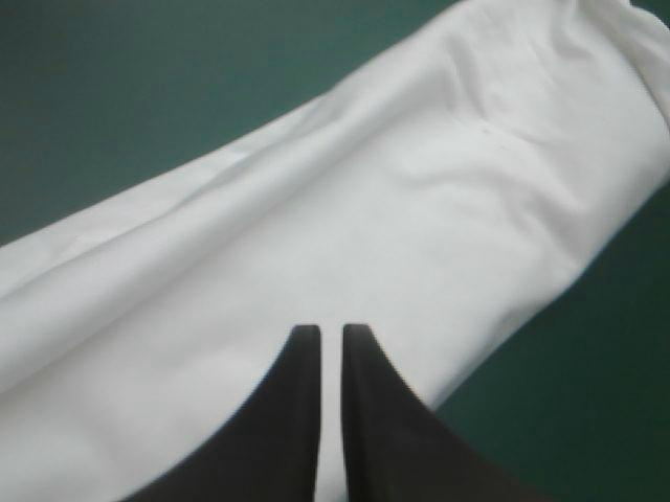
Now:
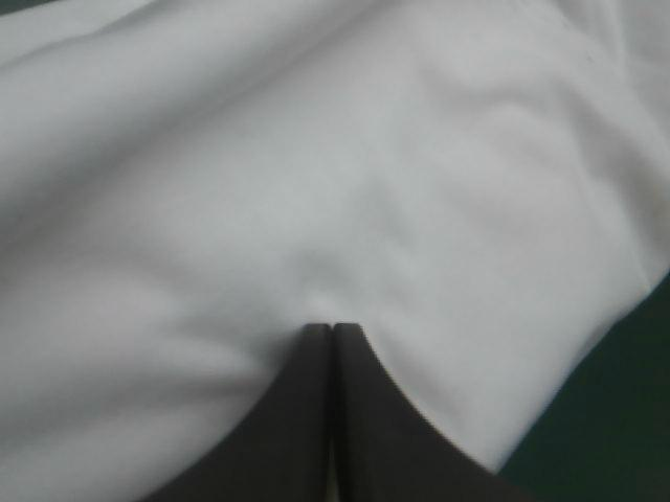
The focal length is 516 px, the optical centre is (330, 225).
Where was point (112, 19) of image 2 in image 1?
[217, 168]
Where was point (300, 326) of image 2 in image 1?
moved
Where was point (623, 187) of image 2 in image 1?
[542, 228]
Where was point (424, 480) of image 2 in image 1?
on the gripper
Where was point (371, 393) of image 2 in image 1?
on the gripper
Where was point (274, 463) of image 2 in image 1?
on the gripper
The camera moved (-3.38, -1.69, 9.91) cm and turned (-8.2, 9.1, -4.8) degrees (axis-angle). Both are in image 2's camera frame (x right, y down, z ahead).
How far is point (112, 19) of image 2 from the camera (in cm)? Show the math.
In image 1: (217, 168)
Lens distortion: small
Without the rotation = (217, 168) rotated by (8.2, -9.1, 4.8) degrees = (131, 73)
Disparity in y = 73 - 19 = 54 px
Pixels from centre = 73 - 225 = -152 px
Depth = (focal length * move down - pixels from centre * move ahead) / disparity = (516 * (-1.69) - (-152) * 9.91) / 54 = (-872.04 - (-1506.32)) / 54 = 634.28 / 54 = 11.7 cm
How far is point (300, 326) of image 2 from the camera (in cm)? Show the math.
In image 1: it moved, so can't triangulate
Depth ≈ 11.7 cm
